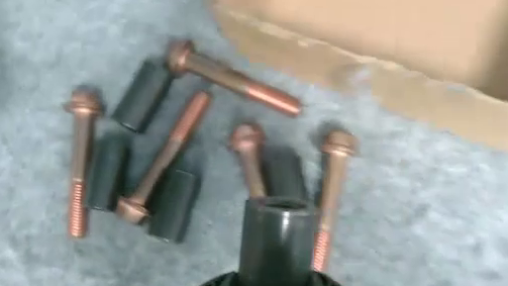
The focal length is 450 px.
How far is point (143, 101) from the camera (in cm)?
22.8
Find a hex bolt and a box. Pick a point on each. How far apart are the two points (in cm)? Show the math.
Hex bolt: pixel (184, 59), depth ≈ 22.9 cm
Box: pixel (476, 48), depth ≈ 22.5 cm
Difference across the image ≈ 14.5 cm
Depth difference = 22.9 - 22.5 = 0.4 cm
Total distance = √(difference across the image² + depth difference²) = √(14.5² + 0.4²) = 14.5 cm
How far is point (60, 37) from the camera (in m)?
0.25
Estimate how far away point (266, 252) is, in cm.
11.8
